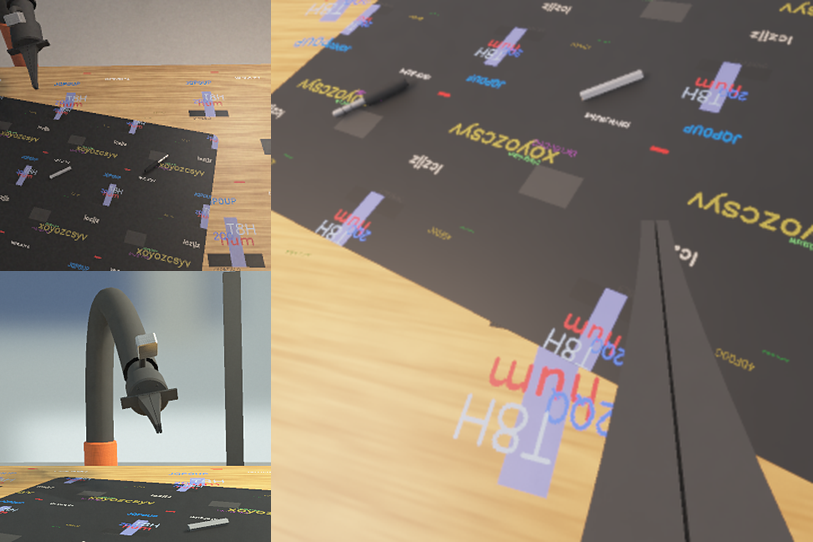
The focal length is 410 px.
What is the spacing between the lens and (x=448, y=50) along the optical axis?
1.296 ft

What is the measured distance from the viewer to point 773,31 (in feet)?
0.931

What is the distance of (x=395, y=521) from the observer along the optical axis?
227mm

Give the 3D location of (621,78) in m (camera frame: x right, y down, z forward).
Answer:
(0.062, -0.149, 0.301)

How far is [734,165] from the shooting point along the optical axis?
0.245m

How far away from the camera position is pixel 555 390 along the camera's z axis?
0.226 meters

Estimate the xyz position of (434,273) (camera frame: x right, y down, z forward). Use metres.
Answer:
(-0.066, 0.000, 0.283)

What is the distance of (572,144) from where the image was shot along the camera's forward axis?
0.295 meters

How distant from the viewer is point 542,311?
0.246 m

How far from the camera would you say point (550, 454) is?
0.214 metres

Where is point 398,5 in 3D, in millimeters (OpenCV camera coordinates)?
(-155, -294, 462)

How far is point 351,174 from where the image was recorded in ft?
1.153
